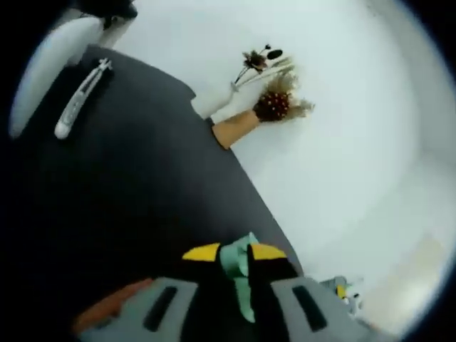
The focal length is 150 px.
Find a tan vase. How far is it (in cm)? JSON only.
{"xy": [229, 131], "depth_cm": 44.2}
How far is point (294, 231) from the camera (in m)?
0.792
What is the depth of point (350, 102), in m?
0.513
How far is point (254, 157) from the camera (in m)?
0.631
